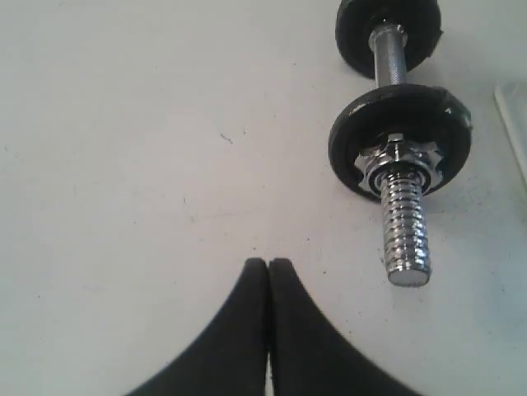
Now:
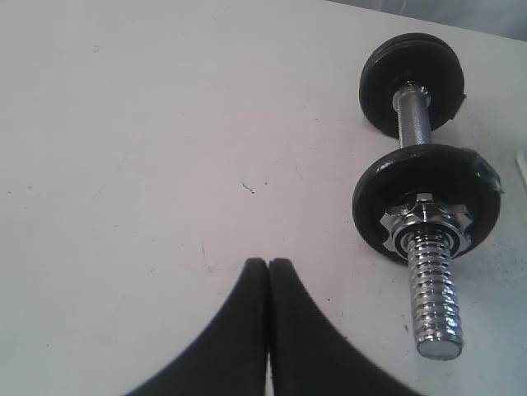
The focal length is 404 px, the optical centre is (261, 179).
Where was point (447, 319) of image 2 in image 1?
[416, 250]
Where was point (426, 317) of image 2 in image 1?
[397, 249]
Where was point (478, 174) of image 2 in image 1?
[449, 111]
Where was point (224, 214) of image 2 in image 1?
[204, 166]
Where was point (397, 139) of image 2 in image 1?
[373, 80]
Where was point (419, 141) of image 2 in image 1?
[394, 81]
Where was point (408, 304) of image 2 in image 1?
[381, 238]
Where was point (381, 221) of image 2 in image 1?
[355, 163]
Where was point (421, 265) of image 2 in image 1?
[393, 202]
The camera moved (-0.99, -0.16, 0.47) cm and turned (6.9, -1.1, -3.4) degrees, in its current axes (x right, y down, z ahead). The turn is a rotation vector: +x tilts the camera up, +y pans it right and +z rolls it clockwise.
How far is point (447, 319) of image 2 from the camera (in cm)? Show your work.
In image 1: (416, 250)
Lens distortion: small
Without the rotation = (416, 250) rotated by (-6.9, 1.1, 3.4) degrees = (424, 312)
Shift in x = 424 - 447 = -23 px
Pixels from centre = 424 - 261 = 163 px
Depth = (focal length * move right - pixels from centre * move ahead) / shift = (404 * (-0.99) - 163 * 0.47) / (-23) = (-399.96 - 76.61) / (-23) = -476.57 / (-23) = 20.7 cm
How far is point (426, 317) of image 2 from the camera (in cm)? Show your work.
In image 1: (397, 249)
Lens distortion: small
Without the rotation = (397, 249) rotated by (-6.9, 1.1, 3.4) degrees = (404, 310)
Shift in x = 404 - 426 = -22 px
Pixels from centre = 404 - 261 = 143 px
Depth = (focal length * move right - pixels from centre * move ahead) / shift = (404 * (-0.99) - 143 * 0.47) / (-22) = (-399.96 - 67.21) / (-22) = -467.17 / (-22) = 21.2 cm
